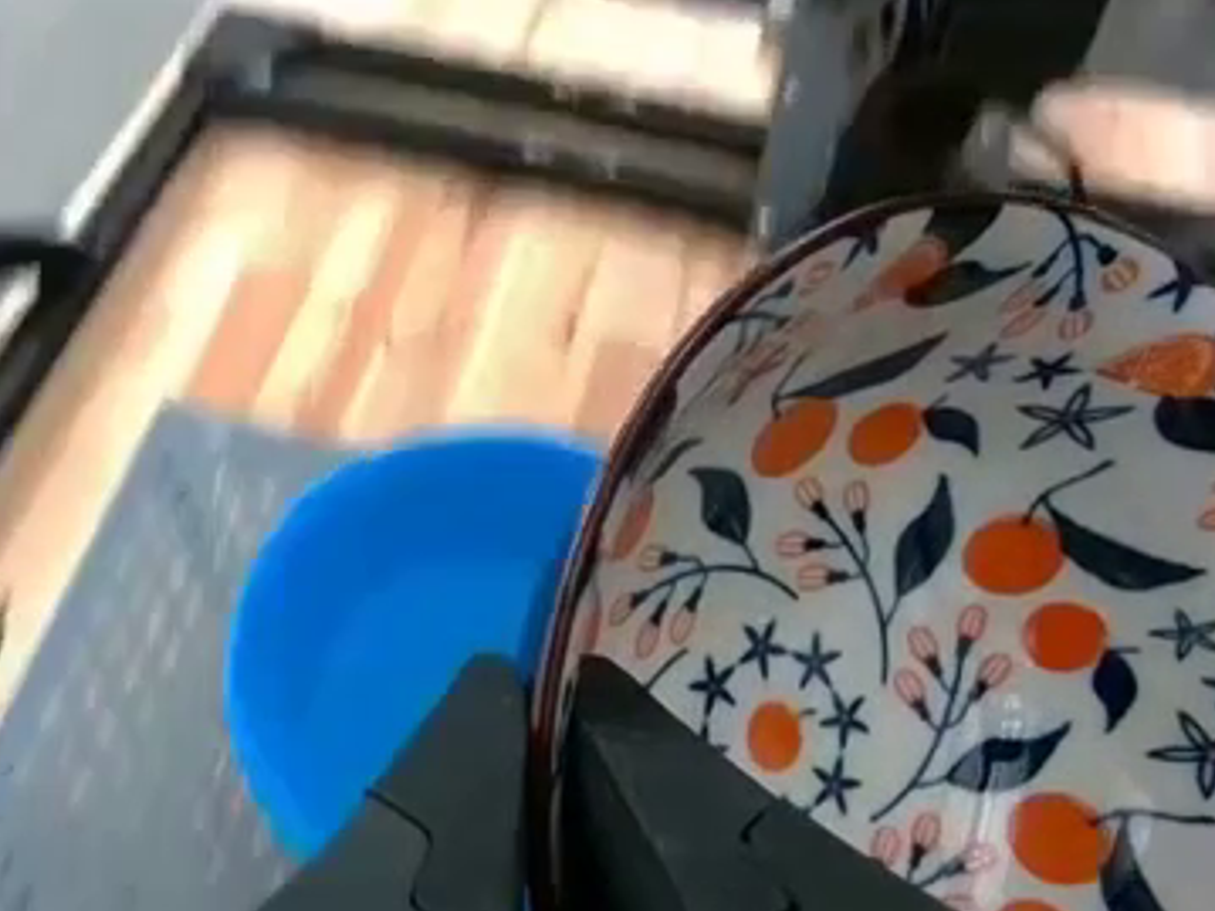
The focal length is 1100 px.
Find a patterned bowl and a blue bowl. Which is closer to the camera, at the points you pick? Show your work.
Patterned bowl: pixel (983, 570), depth: about 15.2 cm
Blue bowl: pixel (404, 570), depth: about 28.4 cm
Comparison: 15.2 < 28.4
Closer: patterned bowl
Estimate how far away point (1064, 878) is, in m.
0.147
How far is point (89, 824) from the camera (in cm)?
27.4
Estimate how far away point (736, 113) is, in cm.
59.9
